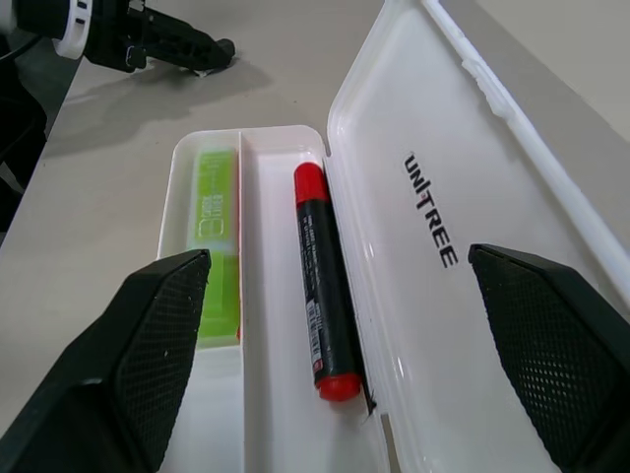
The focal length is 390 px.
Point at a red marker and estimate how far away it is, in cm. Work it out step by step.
Location: (321, 287)
Opposite edges: (304, 284), (345, 279)
Size in pixels = sqrt((345 - 304)^2 + (284 - 279)^2) = 41 px
Physical size: about 1.8 cm
Distance from the camera = focal length * physical size / size in pixels = 390 * 1.8 / 41 = 17.1 cm
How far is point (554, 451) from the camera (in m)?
0.069
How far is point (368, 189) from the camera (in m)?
0.193
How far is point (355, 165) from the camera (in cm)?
20.9
